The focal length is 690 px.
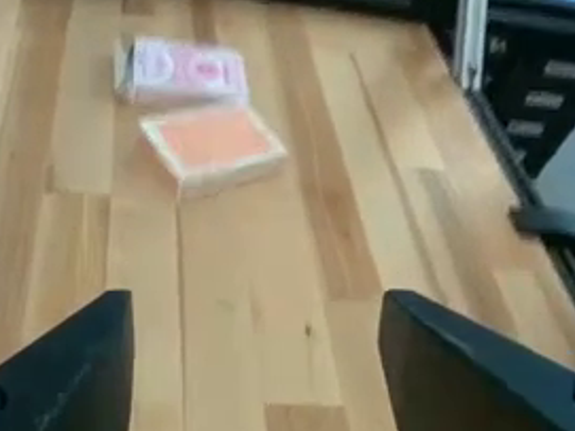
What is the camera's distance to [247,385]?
38.1 centimetres

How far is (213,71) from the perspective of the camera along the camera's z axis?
0.550 metres

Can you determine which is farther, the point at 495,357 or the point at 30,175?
the point at 30,175

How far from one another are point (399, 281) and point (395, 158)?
0.131m

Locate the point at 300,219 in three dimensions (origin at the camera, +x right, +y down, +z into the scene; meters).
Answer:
(0.007, 0.003, 0.485)

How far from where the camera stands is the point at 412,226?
51.3 cm

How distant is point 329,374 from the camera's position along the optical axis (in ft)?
1.318

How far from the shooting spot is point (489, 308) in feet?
1.558

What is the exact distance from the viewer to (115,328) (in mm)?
87

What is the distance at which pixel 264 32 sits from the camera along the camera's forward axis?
25.59 inches

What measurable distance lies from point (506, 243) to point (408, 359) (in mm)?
453

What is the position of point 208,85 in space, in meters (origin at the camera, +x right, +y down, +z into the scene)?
(-0.063, -0.102, 0.536)

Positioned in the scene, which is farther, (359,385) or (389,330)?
(359,385)

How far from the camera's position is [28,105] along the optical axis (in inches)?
19.38

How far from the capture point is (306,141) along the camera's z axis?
1.803 ft

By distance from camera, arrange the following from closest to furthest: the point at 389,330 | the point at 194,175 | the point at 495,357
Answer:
the point at 495,357
the point at 389,330
the point at 194,175

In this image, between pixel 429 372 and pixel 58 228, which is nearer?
pixel 429 372

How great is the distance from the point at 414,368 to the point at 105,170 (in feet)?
1.313

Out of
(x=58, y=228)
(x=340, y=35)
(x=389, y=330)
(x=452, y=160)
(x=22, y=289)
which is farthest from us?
(x=340, y=35)

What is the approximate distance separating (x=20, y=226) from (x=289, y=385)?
19.0 centimetres

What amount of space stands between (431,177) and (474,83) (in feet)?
0.519

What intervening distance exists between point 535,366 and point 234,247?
14.72 inches

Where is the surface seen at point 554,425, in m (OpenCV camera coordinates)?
(0.025, 0.020, 0.068)
